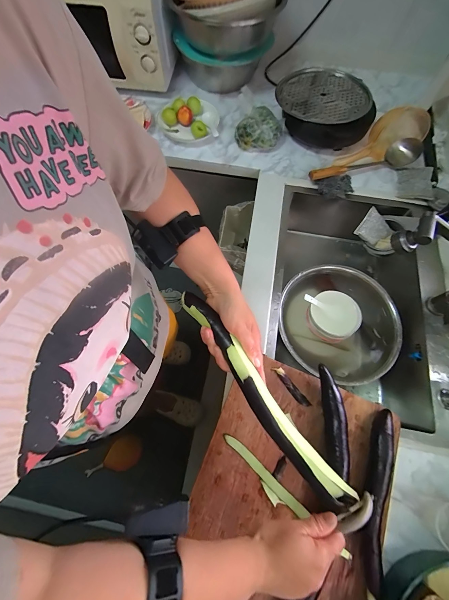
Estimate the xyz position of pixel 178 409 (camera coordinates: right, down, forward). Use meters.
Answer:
(-0.212, 0.492, 1.243)

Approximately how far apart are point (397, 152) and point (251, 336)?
787mm

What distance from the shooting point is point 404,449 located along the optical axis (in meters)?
0.575

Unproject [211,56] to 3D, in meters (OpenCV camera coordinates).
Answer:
(-0.041, -0.748, 0.780)

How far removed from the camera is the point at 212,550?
0.324 meters

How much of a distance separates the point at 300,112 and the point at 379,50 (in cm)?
55.6

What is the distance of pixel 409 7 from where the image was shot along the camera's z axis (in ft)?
2.613

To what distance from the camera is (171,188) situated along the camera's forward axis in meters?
0.388

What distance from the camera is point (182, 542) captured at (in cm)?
32.5

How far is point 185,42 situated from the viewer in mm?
791

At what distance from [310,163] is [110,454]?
4.780 ft

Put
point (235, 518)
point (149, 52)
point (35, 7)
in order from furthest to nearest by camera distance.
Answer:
1. point (149, 52)
2. point (235, 518)
3. point (35, 7)

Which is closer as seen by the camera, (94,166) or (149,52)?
(94,166)

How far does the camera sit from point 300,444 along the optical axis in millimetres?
398

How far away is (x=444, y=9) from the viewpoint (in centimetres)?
75.5

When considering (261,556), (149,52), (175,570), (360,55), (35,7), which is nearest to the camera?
(35,7)

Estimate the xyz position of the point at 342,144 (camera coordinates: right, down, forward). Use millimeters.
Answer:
(356, -472, 785)

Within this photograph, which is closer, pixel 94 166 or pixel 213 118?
pixel 94 166

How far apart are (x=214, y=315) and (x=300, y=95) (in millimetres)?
778

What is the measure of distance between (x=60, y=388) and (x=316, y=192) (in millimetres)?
799

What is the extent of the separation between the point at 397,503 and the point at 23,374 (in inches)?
26.92

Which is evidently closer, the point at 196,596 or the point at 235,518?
the point at 196,596

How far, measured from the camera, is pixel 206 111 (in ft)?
2.831
